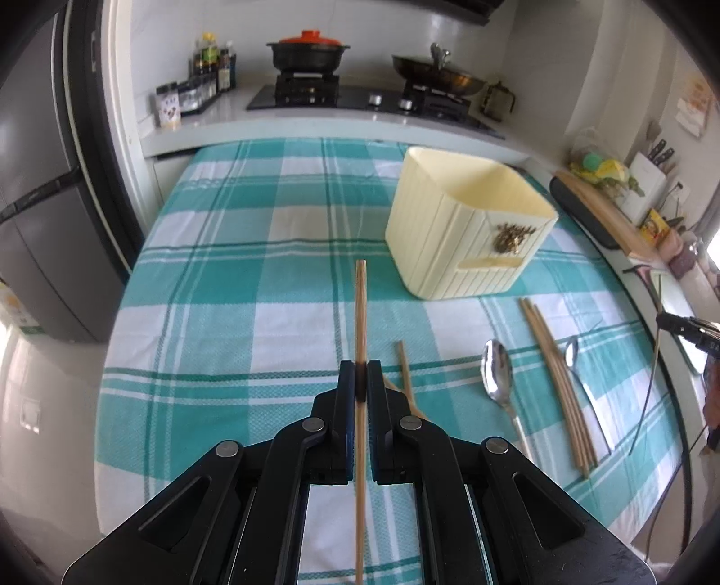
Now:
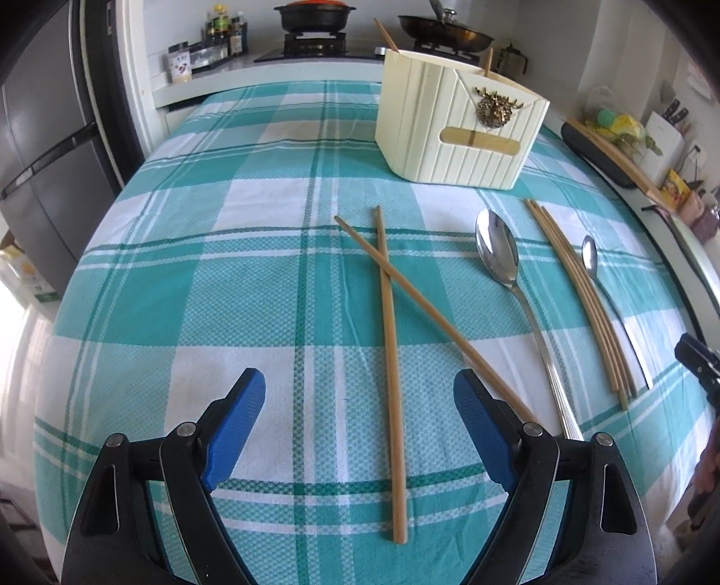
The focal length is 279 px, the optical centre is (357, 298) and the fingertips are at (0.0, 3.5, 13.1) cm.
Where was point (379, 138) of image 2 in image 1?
[391, 242]
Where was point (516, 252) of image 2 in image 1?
[511, 369]
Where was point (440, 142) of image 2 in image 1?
[456, 270]
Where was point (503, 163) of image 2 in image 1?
[506, 274]
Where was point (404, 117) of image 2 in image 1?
[425, 247]
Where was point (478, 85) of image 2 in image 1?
[500, 222]
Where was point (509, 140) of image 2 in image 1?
[515, 257]
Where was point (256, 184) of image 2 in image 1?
[281, 310]
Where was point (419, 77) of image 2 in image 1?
[447, 218]
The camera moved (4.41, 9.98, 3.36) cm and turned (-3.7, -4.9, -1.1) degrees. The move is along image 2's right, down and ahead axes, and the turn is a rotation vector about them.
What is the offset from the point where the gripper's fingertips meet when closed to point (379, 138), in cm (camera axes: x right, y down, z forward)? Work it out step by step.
In image 1: (391, 242)
Lens distortion: too large to triangulate
Estimated depth ~ 28.3 cm
Right of the camera ~ 2.5 cm
Down from the camera ~ -18.5 cm
From the fingertips = (right, down, depth) - fingertips = (2.5, -18.5, 28.3) - (0.0, 3.5, 13.1) = (2.5, -22.0, 15.2) cm
If I closed now, would that point be between the fingertips? no
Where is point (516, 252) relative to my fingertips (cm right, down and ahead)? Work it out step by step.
In image 1: (511, 369)
Lens distortion: too large to triangulate
Estimated depth ~ 19.3 cm
Right of the camera ~ 12.6 cm
Down from the camera ~ -3.6 cm
From the fingertips = (right, down, depth) - fingertips = (12.6, -3.6, 19.3) - (0.0, 3.5, 13.1) = (12.6, -7.1, 6.2) cm
If I closed now, would that point be between the fingertips? no
